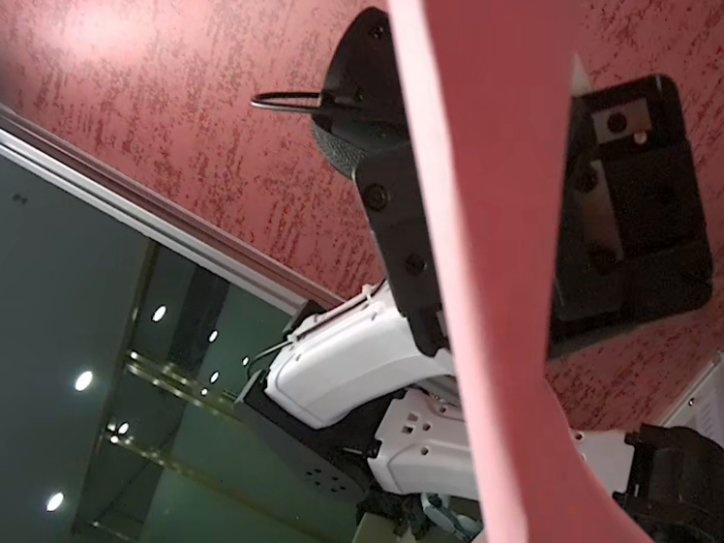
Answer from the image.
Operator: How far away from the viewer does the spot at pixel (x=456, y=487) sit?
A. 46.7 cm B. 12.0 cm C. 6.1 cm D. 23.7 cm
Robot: A.
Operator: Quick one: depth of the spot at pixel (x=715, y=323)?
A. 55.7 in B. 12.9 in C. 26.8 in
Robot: C.
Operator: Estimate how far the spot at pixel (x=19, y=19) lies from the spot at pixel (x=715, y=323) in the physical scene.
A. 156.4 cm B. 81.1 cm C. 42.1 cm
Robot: B.
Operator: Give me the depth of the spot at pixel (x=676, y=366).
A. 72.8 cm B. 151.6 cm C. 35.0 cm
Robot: A.
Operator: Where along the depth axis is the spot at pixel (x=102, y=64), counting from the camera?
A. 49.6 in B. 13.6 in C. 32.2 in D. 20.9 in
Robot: C.
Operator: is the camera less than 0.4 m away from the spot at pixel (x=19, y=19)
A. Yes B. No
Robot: B.
